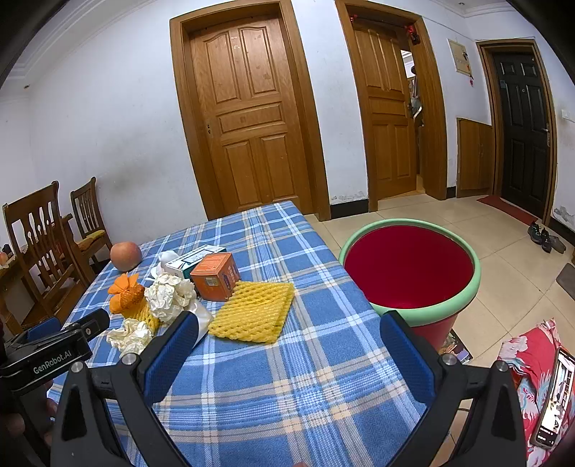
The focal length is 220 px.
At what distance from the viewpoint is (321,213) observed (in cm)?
177.9

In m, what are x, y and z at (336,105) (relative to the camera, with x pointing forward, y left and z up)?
(1.364, -0.362, 1.082)

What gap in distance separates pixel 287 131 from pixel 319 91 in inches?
17.32

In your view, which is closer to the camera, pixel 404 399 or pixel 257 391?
pixel 404 399

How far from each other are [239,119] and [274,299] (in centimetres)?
176.0

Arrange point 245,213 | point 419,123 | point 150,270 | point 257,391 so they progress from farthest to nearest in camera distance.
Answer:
point 419,123 > point 245,213 > point 150,270 > point 257,391

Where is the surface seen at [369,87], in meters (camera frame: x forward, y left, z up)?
(1.500, -0.743, 1.479)

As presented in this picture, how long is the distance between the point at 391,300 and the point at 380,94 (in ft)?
6.60

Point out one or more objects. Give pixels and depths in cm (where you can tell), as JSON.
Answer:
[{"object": "red bucket", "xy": [410, 269], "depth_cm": 43.6}, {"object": "yellow foam net", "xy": [253, 310]}, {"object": "orange box", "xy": [216, 277], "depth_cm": 25.1}]

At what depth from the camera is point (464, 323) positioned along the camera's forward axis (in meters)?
0.68

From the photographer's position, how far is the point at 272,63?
1.31m

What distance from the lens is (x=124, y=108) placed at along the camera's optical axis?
1103mm

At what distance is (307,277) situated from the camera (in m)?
0.28

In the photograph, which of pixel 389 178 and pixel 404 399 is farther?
pixel 389 178

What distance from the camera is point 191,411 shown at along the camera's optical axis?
141 mm

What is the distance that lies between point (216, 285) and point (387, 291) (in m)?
0.40

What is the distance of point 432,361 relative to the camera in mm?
62

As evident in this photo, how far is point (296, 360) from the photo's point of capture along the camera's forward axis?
0.18m
